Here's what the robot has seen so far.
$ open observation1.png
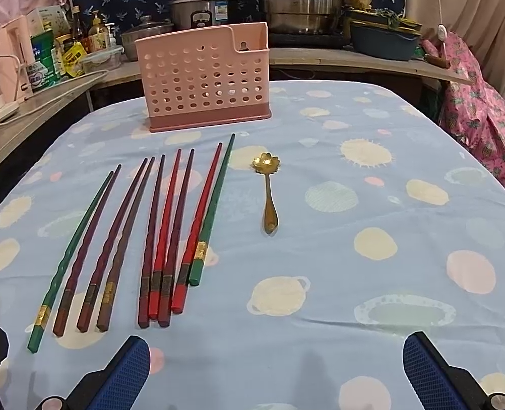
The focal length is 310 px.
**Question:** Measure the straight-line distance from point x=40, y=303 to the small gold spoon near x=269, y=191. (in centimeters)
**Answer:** 23.4 cm.

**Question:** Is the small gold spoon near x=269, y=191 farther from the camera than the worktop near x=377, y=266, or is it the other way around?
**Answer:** The small gold spoon.

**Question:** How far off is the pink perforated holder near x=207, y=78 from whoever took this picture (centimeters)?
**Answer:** 41.6 cm.

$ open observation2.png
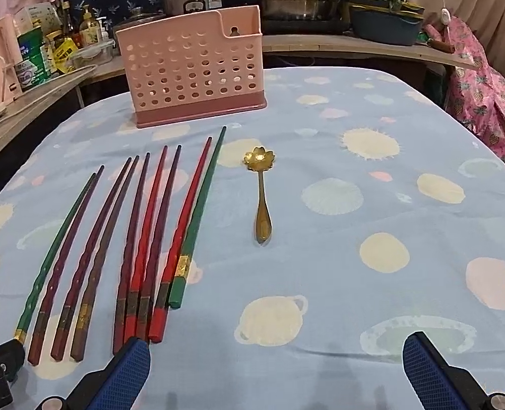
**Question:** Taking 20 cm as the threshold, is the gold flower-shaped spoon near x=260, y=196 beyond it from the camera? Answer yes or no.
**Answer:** Yes.

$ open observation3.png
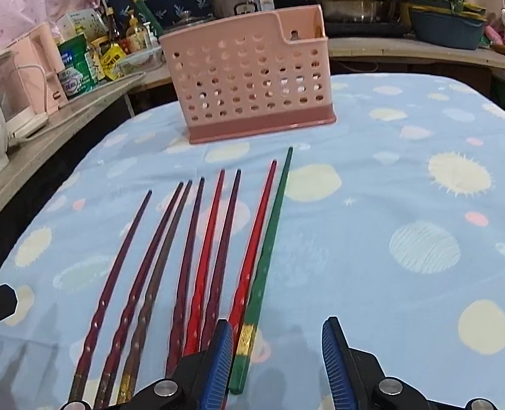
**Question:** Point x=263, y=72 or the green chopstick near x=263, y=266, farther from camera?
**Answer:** Point x=263, y=72.

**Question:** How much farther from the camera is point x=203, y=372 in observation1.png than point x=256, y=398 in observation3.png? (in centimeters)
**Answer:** 2.6 cm.

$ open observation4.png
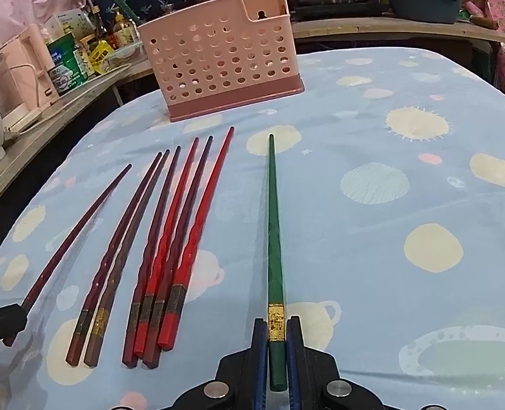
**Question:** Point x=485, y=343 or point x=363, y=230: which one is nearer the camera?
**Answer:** Point x=485, y=343.

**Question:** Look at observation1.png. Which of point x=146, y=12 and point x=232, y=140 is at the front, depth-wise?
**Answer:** Point x=232, y=140.

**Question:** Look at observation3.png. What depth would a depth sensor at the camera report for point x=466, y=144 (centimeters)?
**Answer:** 27.5 cm.

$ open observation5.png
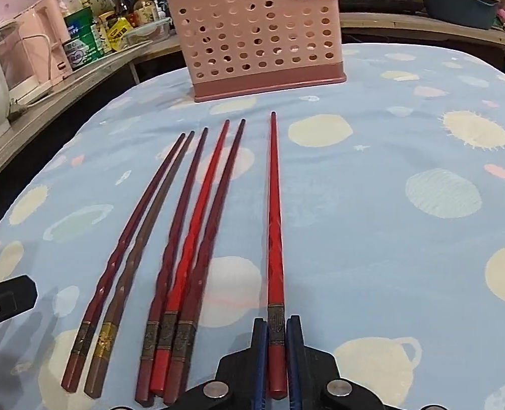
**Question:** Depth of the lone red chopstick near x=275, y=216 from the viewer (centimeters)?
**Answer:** 17.5 cm.

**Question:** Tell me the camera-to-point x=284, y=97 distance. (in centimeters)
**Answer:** 31.3 cm.

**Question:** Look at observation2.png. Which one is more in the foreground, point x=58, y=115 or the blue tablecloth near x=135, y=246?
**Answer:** The blue tablecloth near x=135, y=246.

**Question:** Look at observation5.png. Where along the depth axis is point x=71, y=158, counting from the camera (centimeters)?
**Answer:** 34.7 cm.

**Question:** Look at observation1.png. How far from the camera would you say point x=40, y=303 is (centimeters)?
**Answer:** 20.7 cm.

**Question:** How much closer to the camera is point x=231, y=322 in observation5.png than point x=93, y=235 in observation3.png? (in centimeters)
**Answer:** 14.9 cm.

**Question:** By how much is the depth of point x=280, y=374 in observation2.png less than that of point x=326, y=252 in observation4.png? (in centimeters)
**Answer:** 3.3 cm.

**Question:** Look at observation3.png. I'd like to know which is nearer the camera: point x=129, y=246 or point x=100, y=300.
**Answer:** Point x=100, y=300.

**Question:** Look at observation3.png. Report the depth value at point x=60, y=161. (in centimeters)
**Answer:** 51.2 cm.

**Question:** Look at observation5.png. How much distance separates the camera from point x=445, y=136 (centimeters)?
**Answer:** 21.2 cm.

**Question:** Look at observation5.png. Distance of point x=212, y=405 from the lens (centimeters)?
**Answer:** 6.3 cm.

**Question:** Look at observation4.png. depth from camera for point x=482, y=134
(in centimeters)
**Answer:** 23.0 cm.

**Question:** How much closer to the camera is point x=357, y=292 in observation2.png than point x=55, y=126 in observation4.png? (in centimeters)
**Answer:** 28.5 cm.

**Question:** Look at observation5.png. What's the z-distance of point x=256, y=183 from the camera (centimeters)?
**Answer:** 20.8 cm.

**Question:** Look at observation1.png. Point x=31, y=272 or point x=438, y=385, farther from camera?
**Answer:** Point x=31, y=272.

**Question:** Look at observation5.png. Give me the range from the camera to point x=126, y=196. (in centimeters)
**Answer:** 23.8 cm.

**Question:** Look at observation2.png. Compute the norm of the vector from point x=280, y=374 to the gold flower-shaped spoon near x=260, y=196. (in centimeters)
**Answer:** 15.1 cm.

